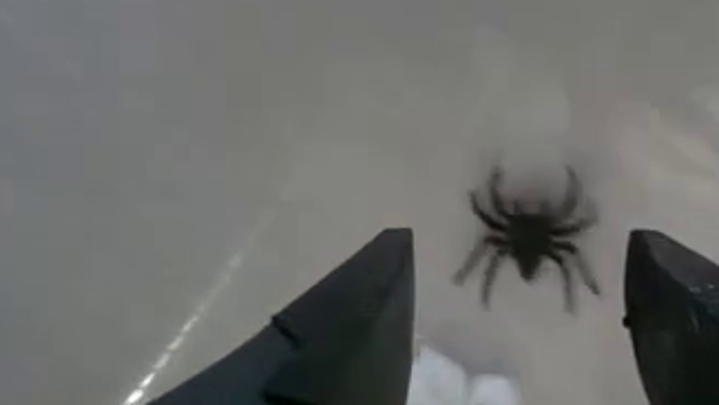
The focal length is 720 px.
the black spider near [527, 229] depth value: 5.4 inches
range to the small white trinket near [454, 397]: 6.2 inches
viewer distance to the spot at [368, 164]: 5.5 inches
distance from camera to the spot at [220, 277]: 6.4 inches
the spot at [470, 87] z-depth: 5.0 inches
